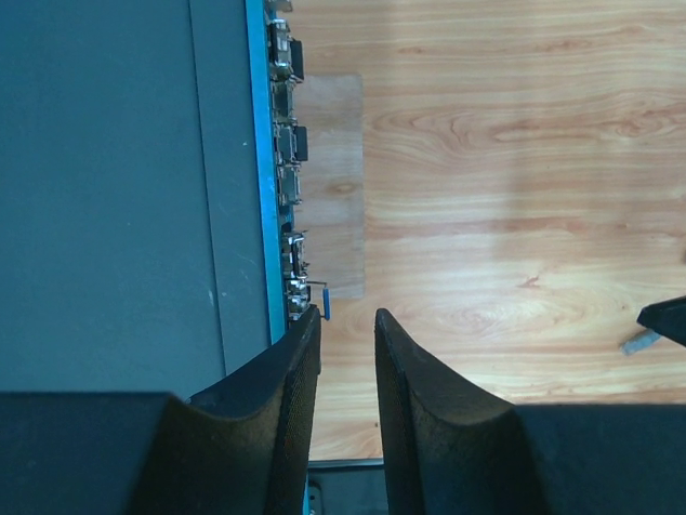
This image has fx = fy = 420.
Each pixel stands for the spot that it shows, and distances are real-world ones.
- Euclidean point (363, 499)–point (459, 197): 0.369 m.
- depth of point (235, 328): 0.134 m.
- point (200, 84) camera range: 0.122 m.
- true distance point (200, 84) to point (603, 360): 0.508 m.
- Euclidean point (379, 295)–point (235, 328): 0.333 m.
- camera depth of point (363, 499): 0.497 m.
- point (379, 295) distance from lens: 0.458 m.
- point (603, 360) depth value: 0.466 m.
